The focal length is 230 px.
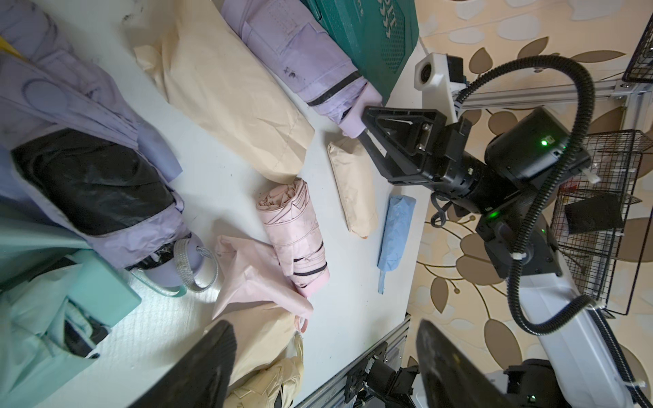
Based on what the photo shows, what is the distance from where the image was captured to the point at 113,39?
154 mm

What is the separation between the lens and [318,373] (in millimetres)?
424

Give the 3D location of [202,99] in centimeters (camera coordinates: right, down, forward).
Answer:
(-9.6, -7.5, 17.5)

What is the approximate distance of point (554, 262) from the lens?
0.252 meters

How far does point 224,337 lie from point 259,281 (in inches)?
5.40

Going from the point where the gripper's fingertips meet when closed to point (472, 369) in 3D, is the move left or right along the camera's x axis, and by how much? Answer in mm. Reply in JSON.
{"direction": "right", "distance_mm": 44}

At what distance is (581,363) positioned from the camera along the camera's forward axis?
262 millimetres

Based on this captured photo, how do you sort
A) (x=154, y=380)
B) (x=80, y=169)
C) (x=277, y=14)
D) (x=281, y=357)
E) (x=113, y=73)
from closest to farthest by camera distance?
(x=80, y=169) < (x=113, y=73) < (x=277, y=14) < (x=154, y=380) < (x=281, y=357)

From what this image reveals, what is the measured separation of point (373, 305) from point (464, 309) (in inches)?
15.13

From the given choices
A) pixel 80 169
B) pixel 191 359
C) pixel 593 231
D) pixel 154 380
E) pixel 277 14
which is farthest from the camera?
pixel 593 231

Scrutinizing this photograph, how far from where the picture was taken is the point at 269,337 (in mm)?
274

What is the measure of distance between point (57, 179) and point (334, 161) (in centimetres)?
25.8

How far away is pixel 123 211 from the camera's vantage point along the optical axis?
0.137 meters

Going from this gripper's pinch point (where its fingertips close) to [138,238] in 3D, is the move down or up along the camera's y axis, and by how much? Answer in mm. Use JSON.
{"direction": "up", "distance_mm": 30}

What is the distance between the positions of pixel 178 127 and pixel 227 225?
9.7cm

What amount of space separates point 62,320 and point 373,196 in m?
0.360

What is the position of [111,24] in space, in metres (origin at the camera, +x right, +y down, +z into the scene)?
(-0.144, -0.112, 0.152)

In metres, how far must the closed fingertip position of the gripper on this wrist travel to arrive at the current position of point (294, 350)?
0.307

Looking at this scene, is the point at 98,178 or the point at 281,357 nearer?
the point at 98,178

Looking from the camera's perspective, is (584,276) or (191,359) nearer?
(191,359)

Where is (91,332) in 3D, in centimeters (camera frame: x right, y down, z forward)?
(-15.1, 7.8, 14.6)

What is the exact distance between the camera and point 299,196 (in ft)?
0.808

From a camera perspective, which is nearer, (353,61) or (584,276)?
(353,61)

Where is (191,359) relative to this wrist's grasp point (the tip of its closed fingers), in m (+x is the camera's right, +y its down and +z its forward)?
(-0.043, -0.004, -0.024)

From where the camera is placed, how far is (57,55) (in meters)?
0.113

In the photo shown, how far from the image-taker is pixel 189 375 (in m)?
0.066

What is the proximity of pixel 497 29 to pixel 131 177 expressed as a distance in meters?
0.678
